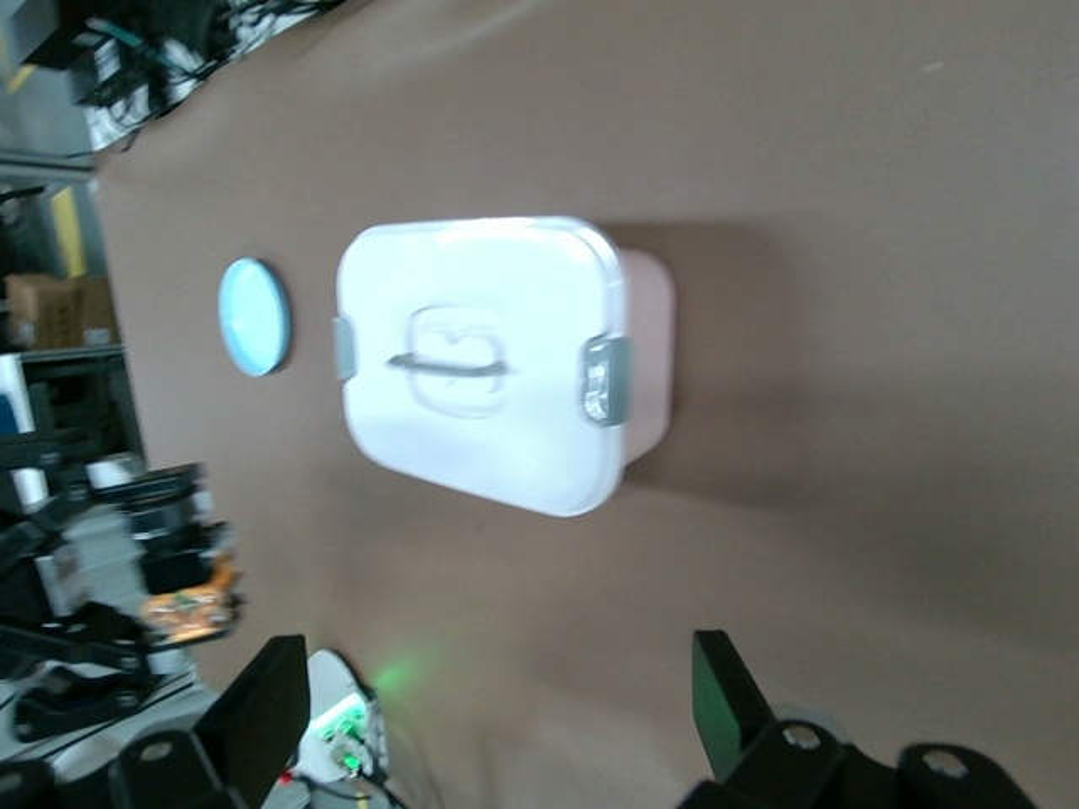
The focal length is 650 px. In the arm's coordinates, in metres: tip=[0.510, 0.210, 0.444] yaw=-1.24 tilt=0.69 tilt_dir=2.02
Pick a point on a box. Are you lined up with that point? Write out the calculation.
Box: at (489, 363)
Spot straight below the gripper: (891, 392)
Offset right in the image ≈ -0.279 m
Offset up in the image ≈ 0.020 m
Image right, in the arm's axes = (cos(yaw), sin(yaw)) = (cos(-1.24), sin(-1.24)) = (0.325, -0.946)
Image up, in the arm's axes = (-sin(yaw), cos(yaw)) = (0.946, 0.325)
Move = offset right × image right + offset up × image up = -0.279 × (0.325, -0.946) + 0.020 × (0.946, 0.325) = (-0.072, 0.270) m
Target = tip + move = (0.510, 0.210) + (-0.072, 0.270) = (0.438, 0.480) m
Length of the move = √((-0.072)² + 0.270²) = 0.279 m
Lined up (within 0.02 m)? 0.279 ≥ 0.02, so no
